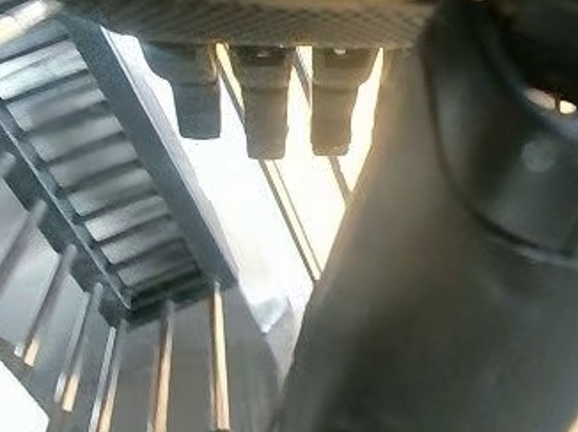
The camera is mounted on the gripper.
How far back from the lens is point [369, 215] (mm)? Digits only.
61

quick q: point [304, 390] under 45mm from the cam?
no

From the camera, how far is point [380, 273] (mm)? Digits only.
60

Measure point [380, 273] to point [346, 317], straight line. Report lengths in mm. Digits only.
9

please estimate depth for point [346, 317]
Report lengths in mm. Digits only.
66

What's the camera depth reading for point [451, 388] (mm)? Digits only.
60

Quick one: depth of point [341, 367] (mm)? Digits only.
68

